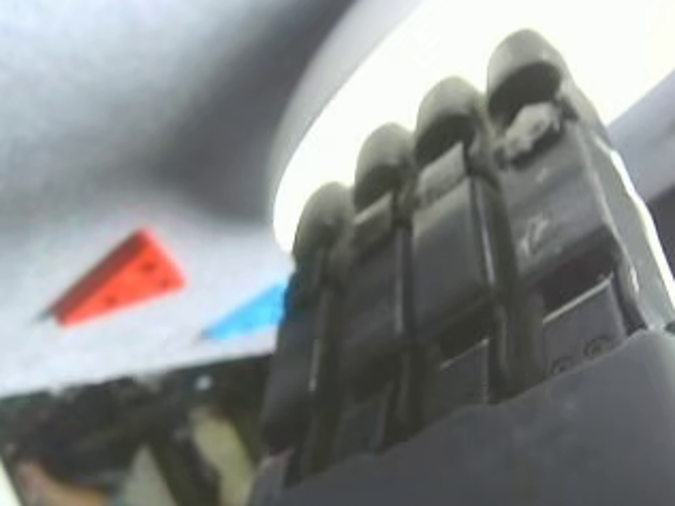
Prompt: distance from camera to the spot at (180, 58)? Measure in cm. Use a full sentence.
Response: Relative to the camera, the spot at (180, 58) sits at a depth of 17.9 centimeters.

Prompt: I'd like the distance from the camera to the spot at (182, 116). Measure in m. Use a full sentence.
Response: Looking through the camera, the spot at (182, 116) is about 0.202 meters away.

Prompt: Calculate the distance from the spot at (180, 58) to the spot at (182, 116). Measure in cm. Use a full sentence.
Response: distance from the spot at (180, 58) to the spot at (182, 116) is roughly 2.5 centimeters

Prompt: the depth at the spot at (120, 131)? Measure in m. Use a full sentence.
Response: Seen from the camera, the spot at (120, 131) lies at a depth of 0.192 meters.

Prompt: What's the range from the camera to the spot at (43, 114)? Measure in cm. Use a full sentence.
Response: The z-distance from the camera to the spot at (43, 114) is 17.0 centimeters.

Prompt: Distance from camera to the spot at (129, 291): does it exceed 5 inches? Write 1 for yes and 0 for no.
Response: 1

